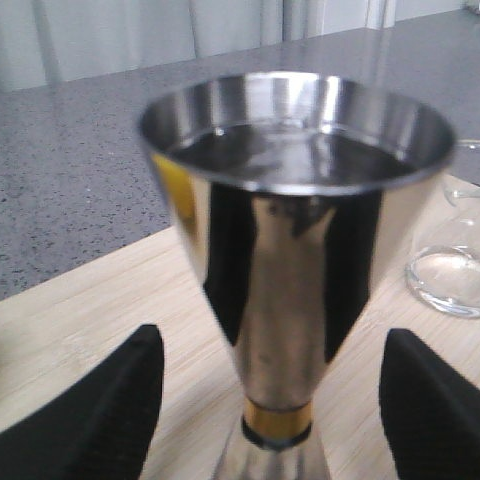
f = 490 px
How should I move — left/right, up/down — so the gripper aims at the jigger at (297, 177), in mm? Right by 3 mm and up by 50 mm
